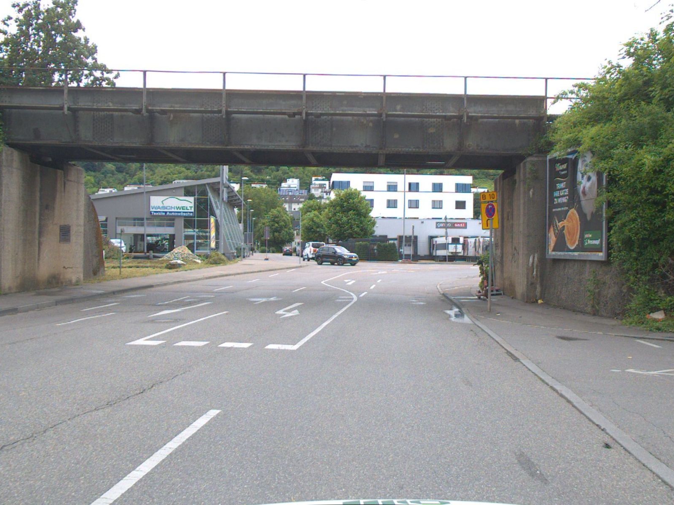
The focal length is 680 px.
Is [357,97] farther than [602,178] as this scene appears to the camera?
Yes

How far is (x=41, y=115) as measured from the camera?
21986mm

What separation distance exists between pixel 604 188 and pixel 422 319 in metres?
5.07

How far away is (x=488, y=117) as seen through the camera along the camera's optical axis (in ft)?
67.5

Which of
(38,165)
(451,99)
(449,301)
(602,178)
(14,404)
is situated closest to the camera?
(14,404)

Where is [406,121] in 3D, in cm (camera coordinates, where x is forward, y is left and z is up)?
(2125, -220, 392)

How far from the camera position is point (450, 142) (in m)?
21.2

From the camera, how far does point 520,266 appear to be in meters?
21.4

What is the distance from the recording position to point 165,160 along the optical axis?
25.8m

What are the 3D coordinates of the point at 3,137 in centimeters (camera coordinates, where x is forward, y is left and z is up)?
(2143, 1034, 340)

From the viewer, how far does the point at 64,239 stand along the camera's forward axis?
82.8 ft

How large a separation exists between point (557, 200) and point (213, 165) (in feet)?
42.5

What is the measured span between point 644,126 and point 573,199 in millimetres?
2833

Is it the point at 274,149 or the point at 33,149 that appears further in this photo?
the point at 33,149

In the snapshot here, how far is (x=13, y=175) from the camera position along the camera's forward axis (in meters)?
21.7

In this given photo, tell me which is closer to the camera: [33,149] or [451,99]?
[451,99]

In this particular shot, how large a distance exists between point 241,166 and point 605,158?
1444cm

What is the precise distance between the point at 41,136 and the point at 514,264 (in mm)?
15720

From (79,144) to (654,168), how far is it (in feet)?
55.2

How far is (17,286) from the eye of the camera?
21986mm

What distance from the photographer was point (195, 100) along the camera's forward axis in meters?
21.7

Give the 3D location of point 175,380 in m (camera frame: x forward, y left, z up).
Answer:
(8.25, 1.93, -1.47)

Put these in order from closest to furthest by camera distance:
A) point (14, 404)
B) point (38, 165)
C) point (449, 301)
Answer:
1. point (14, 404)
2. point (449, 301)
3. point (38, 165)
